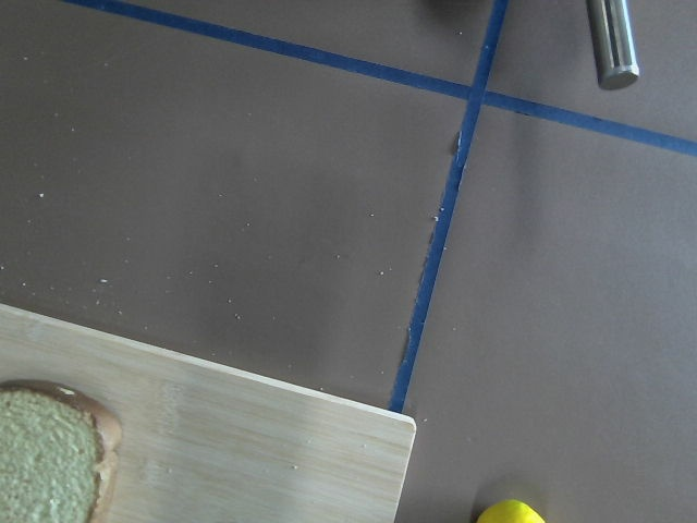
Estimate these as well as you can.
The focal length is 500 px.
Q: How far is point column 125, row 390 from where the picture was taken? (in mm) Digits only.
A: 364
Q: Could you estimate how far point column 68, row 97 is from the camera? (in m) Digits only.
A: 0.384
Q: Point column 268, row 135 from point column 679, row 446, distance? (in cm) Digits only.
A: 37.4
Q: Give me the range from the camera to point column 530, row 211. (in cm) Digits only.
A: 36.7
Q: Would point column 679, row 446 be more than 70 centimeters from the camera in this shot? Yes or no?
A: no
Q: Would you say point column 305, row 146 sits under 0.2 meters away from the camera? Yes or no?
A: no
